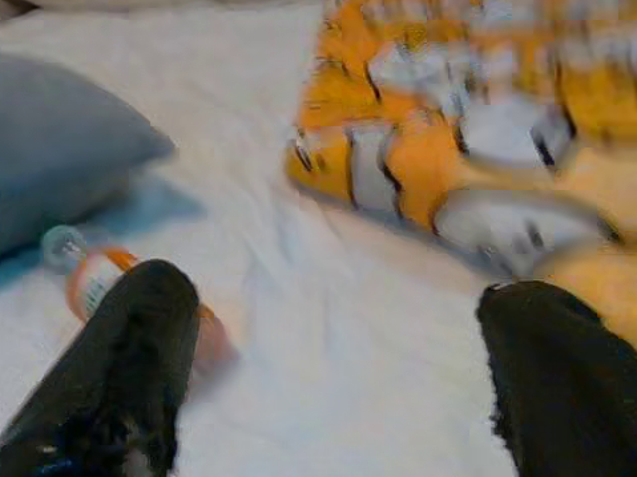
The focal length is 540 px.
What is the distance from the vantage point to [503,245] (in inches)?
13.51

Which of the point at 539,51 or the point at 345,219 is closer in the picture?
the point at 345,219

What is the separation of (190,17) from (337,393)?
0.89 meters

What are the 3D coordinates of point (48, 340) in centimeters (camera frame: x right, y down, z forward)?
(-17.8, 6.8, 34.7)

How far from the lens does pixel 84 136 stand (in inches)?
15.09

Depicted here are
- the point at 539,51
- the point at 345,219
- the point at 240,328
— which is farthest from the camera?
the point at 539,51

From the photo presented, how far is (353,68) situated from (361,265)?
395 millimetres

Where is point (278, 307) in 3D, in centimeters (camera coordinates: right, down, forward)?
(-2.7, 4.7, 36.0)

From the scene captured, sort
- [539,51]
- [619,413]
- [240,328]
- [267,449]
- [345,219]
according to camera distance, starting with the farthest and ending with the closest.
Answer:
[539,51], [345,219], [240,328], [267,449], [619,413]

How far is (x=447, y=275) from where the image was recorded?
374 mm

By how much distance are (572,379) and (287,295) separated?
0.30m

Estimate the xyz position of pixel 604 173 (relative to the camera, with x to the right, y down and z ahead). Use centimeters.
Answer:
(17.1, -3.9, 33.1)

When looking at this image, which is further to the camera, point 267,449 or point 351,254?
point 351,254

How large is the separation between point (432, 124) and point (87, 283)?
27.1cm

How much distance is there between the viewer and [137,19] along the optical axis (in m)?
1.02

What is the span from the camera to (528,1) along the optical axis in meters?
0.93

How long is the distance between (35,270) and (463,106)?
0.43 meters

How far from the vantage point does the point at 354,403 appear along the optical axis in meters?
0.30

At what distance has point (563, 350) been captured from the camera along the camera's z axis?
0.08m

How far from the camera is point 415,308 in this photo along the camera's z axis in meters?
0.35

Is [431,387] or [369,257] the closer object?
[431,387]

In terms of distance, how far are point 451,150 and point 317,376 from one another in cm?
17.9

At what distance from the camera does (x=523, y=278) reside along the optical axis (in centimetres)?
34.1
